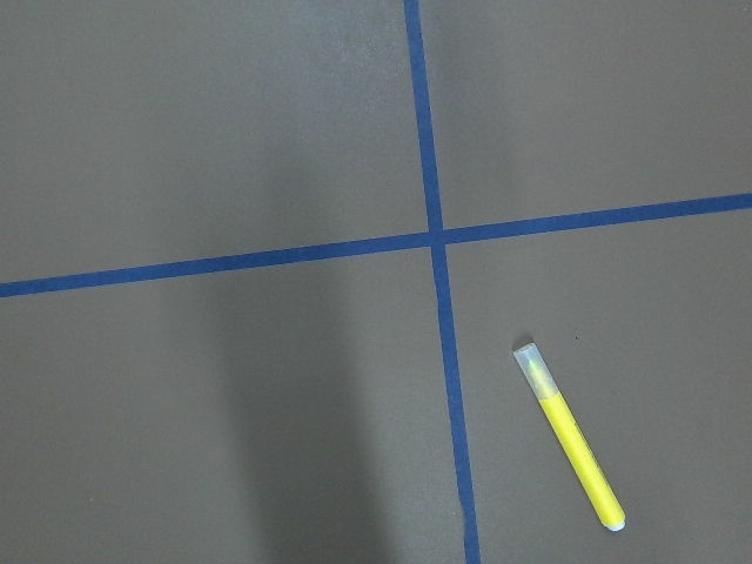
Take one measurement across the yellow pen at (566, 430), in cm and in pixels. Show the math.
Actual size ≈ 13.7 cm
Edge pixels: (523, 347), (619, 530)
Apparent size = √((619 − 523)² + (530 − 347)²) = 207 px
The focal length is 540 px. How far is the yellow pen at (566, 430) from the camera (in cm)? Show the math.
Depth = focal length × actual size / apparent size = 540 × 13.7 / 207 = 35.7 cm
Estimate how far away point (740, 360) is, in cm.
36.3
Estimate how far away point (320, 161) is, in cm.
37.8
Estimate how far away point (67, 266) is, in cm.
38.9
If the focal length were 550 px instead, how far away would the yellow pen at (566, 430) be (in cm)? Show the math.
Depth = focal length × actual size / apparent size = 550 × 13.7 / 207 = 36.4 cm
